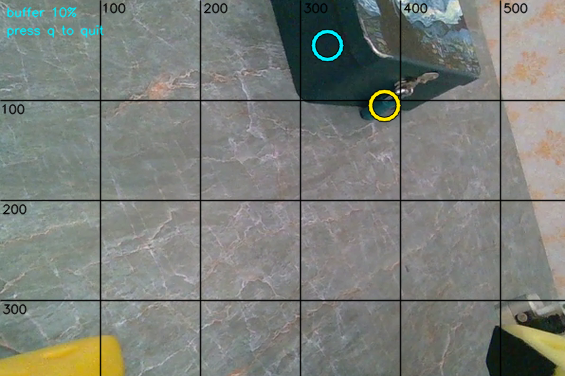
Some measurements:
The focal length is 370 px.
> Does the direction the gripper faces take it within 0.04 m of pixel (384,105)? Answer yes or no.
no
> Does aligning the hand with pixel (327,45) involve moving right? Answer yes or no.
yes
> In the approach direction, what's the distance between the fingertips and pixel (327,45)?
0.210 m along the approach axis.
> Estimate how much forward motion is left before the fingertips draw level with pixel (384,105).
Around 0.258 m to go.
